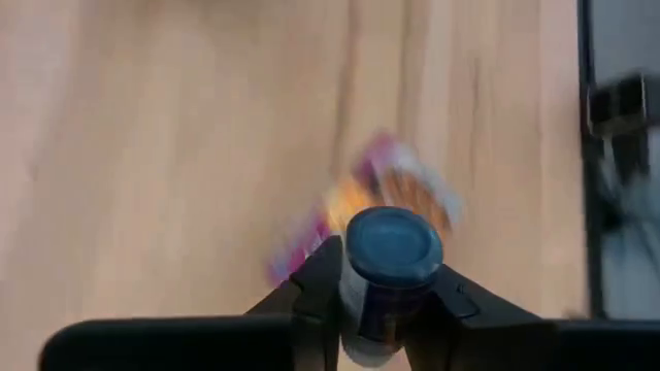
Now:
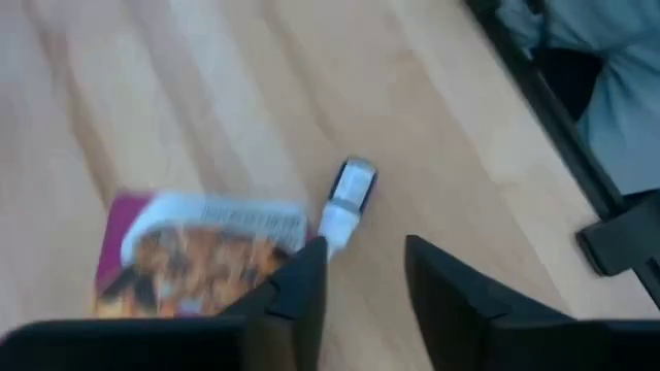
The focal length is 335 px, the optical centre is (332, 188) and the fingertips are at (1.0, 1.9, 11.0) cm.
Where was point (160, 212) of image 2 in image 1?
[399, 160]
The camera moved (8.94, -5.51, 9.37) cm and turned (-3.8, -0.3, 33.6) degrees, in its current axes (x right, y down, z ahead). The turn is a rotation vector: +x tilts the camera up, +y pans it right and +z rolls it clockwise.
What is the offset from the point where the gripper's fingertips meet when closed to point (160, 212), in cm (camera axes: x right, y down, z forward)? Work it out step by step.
Match in image 1: (399, 160)
Lens distortion: small
Without the rotation = (399, 160) rotated by (3.8, 0.3, -33.6) degrees = (368, 105)
Parallax in x = 368 - 160 = 208 px
Pixels from centre = 368 - 332 = 36 px
Depth = (focal length * move right - pixels from centre * move ahead) / parallax = (335 * 8.94 - 36 * 9.37) / 208 = (2994.9 - 337.32) / 208 = 2657.58 / 208 = 12.8 cm
Right of the camera = (x - centre x) * depth / focal length = (160 - 332) * 12.8 / 335 = -6.6 cm
Down from the camera = (y - centre y) * depth / focal length = (212 - 188) * 12.8 / 335 = 0.9 cm
Offset = (right, down, depth) - fingertips = (-6.6, 0.9, 12.8) - (1.0, 1.9, 11.0) = (-7.6, -1.0, 1.8) cm
Would the fingertips close on that exact spot? no
